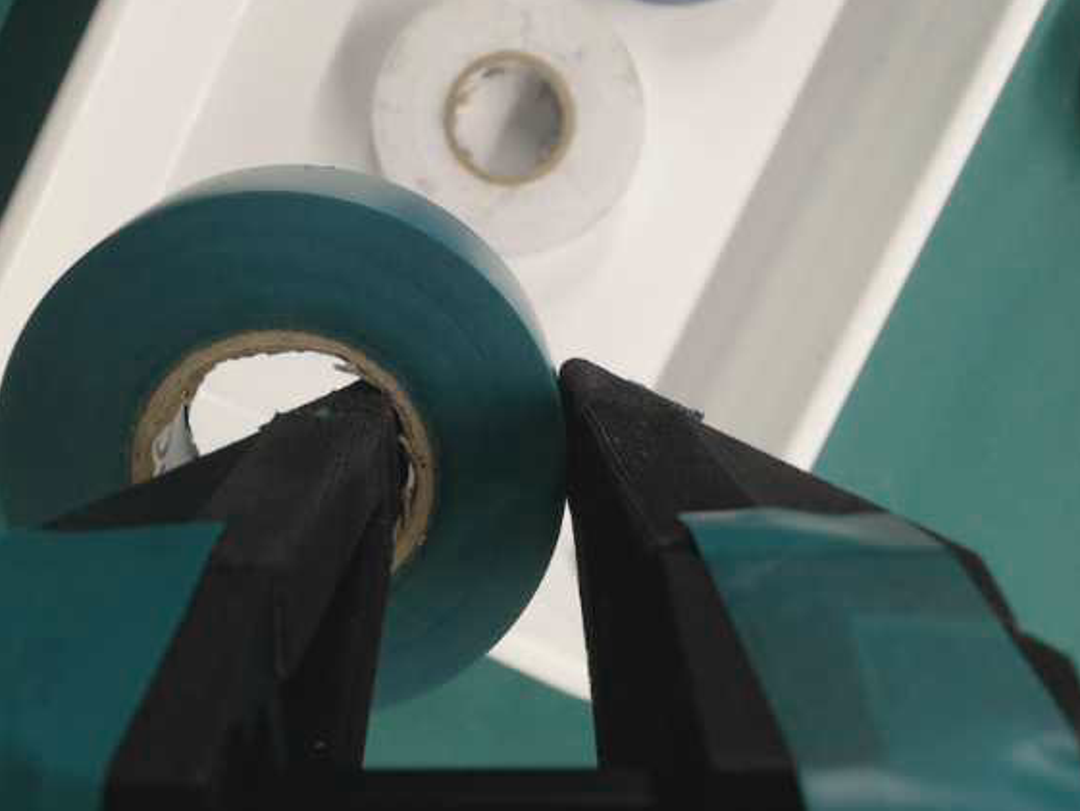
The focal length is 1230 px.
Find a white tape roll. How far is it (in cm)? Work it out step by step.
Location: (509, 99)
Opposite edges: (400, 35), (627, 183)
Span in pixels = √((627 − 400)² + (183 − 35)²) = 271 px
True span ≈ 7.7 cm
Distance = focal length × true span / span in pixels = 1230 × 7.7 / 271 = 34.9 cm
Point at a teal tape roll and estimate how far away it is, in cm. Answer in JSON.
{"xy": [337, 255], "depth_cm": 14.1}
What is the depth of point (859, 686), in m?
0.075
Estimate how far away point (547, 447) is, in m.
0.152
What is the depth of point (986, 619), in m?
0.079
